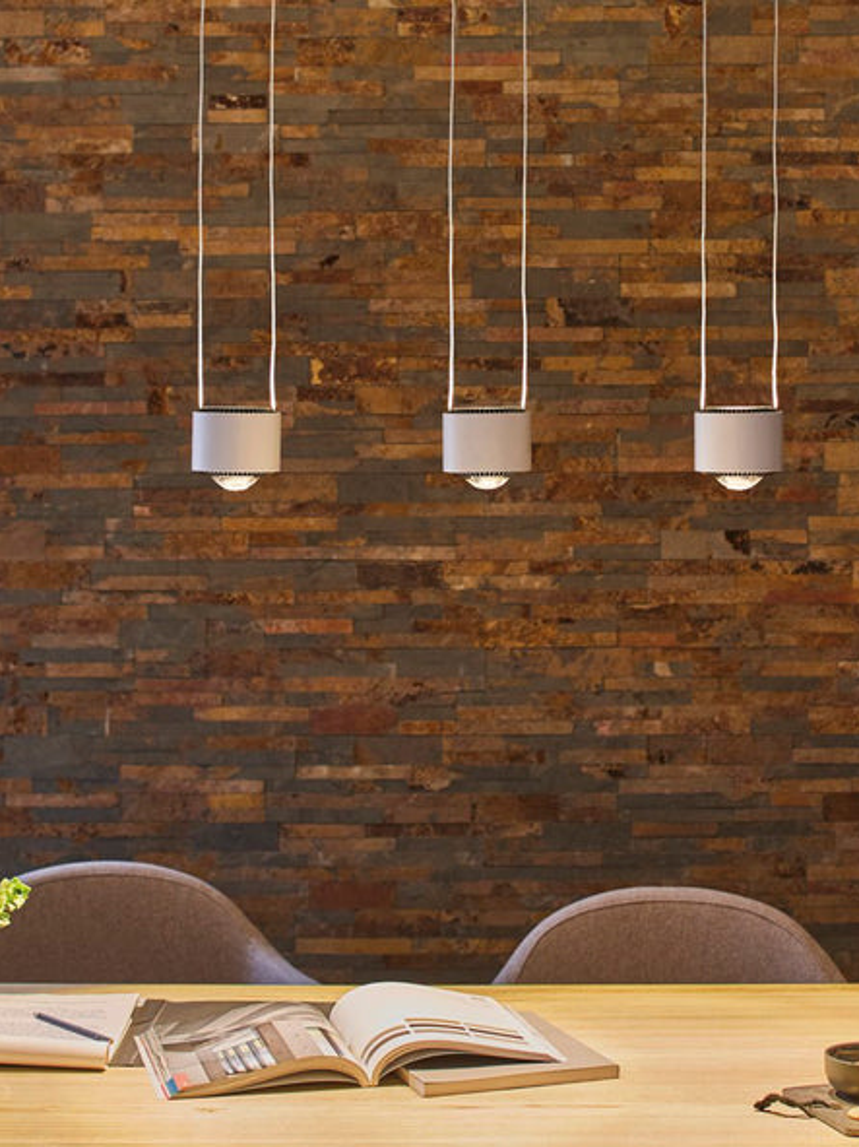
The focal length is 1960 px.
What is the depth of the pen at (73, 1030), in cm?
249.2
